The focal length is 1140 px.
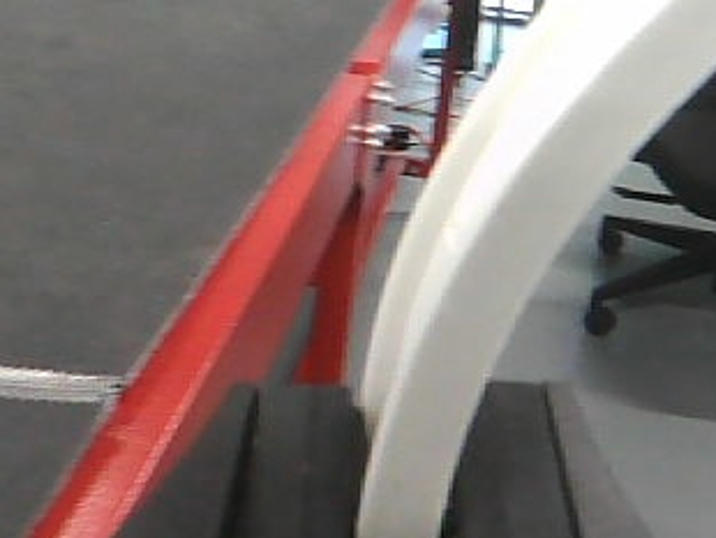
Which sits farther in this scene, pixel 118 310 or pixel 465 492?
pixel 118 310

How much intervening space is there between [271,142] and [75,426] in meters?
0.423

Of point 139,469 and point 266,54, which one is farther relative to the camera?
point 266,54

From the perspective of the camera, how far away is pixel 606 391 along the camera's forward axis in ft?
6.696

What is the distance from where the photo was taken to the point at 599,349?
2163mm

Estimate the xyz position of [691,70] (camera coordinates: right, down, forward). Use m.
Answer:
(0.025, -0.015, 0.087)

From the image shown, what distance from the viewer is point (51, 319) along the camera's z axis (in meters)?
0.683

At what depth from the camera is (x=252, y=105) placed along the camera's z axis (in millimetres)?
1038

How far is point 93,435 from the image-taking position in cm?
58.4

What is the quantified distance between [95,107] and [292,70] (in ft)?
0.696

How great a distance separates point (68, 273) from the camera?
0.733 m

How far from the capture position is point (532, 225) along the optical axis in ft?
0.291

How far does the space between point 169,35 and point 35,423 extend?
68.8cm

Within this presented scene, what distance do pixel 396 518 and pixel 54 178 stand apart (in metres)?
0.808

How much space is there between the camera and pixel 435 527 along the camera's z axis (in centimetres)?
9.4

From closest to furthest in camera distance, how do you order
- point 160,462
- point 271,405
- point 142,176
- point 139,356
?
point 271,405
point 160,462
point 139,356
point 142,176

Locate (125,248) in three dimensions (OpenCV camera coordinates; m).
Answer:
(-0.151, -0.014, 0.773)

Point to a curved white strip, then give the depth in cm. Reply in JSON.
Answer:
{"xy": [578, 70], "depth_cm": 8.9}
